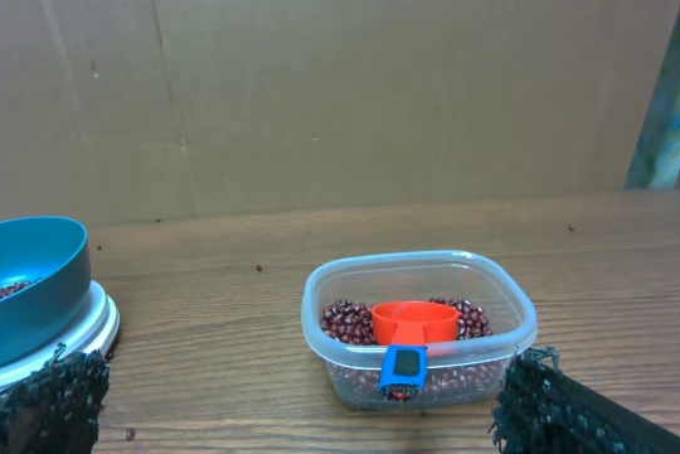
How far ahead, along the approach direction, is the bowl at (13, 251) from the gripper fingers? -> 28.4 centimeters
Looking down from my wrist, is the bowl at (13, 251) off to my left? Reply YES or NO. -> YES
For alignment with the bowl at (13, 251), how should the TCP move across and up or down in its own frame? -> left 29.6 centimeters, then down 12.1 centimeters
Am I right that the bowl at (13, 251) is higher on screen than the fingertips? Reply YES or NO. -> YES
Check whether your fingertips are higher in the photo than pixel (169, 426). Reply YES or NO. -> YES
